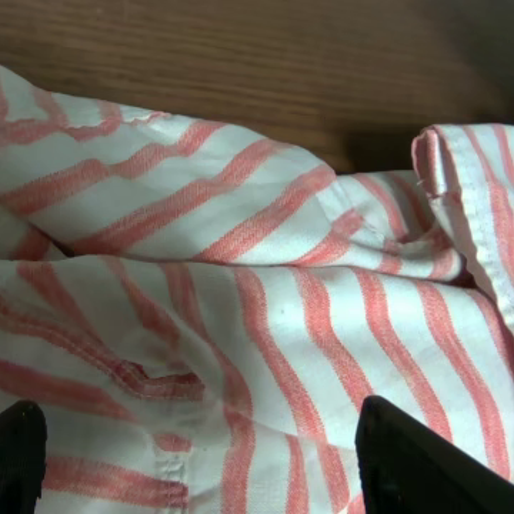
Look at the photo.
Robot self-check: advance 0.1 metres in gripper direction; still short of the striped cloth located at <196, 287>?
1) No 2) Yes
1)
